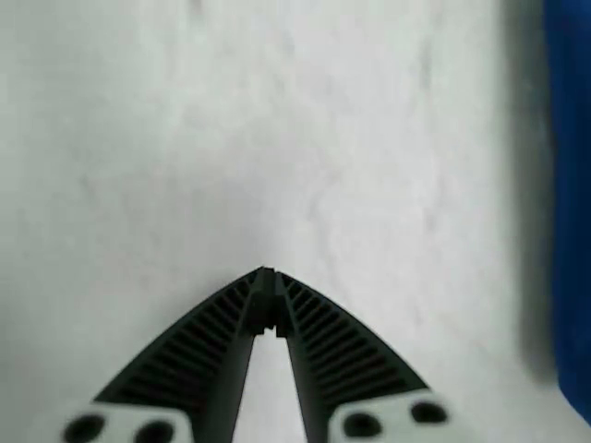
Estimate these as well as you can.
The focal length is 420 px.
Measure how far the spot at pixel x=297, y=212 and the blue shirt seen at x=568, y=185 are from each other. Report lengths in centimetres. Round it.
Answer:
about 8 cm
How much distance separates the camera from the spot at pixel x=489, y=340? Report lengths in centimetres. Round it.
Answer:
about 13 cm
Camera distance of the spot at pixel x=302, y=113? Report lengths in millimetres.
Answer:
about 134 mm
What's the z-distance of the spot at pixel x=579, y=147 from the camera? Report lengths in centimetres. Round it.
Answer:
about 12 cm
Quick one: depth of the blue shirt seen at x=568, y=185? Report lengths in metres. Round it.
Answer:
about 0.13 m
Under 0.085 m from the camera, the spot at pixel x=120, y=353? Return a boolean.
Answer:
false
